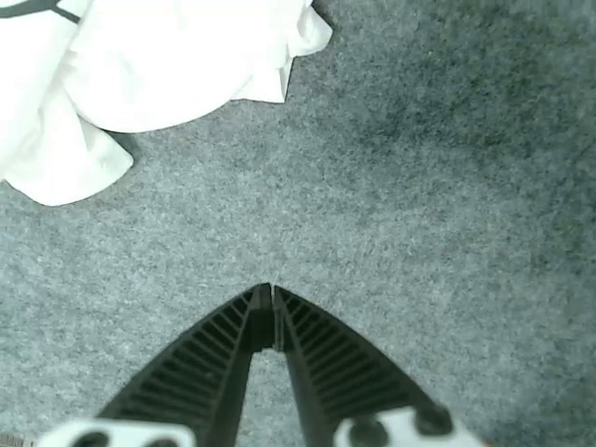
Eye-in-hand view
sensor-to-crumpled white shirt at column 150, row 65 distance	17 centimetres
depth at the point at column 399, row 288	21 centimetres
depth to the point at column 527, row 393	22 centimetres
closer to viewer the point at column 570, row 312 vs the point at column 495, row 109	the point at column 495, row 109
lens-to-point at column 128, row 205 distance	20 centimetres
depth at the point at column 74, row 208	21 centimetres
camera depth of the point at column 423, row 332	21 centimetres
